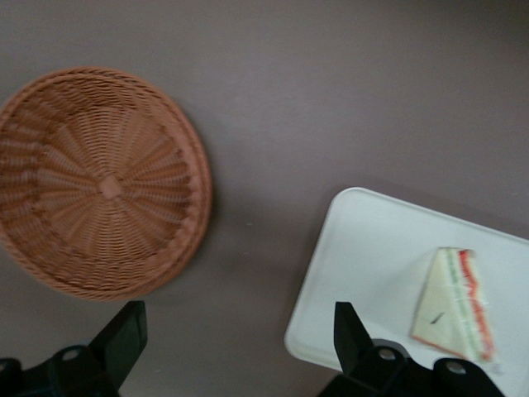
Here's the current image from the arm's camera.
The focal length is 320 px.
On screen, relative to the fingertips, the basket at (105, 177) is higher.
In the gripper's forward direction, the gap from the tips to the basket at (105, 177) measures 0.285 m.
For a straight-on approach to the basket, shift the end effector 0.207 m to the left and 0.041 m up.
